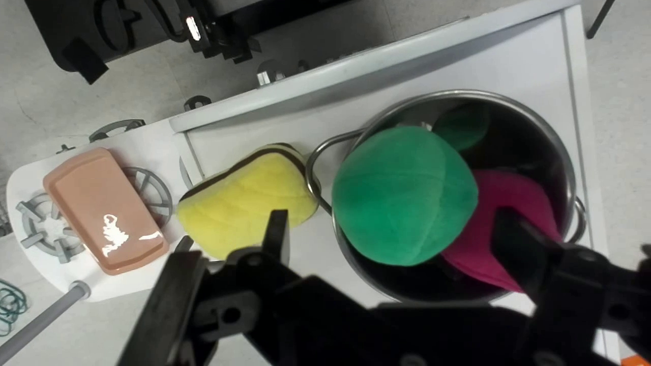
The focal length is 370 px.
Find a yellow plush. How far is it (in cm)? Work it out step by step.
Location: (225, 207)
Opposite edges: (187, 232), (303, 174)
Apparent span = √((303 - 187)² + (232 - 174)²) = 130 px
Real span ≈ 7.8 cm
Distance = focal length · real span / apparent span = 370 · 7.8 / 130 = 22.2 cm
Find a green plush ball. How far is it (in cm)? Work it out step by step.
Location: (405, 186)
Opposite edges: (347, 237), (458, 154)
Apparent span = √((458 - 347)² + (237 - 154)²) = 139 px
Real span ≈ 6.0 cm
Distance = focal length · real span / apparent span = 370 · 6.0 / 139 = 16.0 cm
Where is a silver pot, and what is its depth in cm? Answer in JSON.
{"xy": [527, 151], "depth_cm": 19.3}
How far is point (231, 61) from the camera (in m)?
1.02
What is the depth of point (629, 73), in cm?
90.4
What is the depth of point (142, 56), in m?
1.04
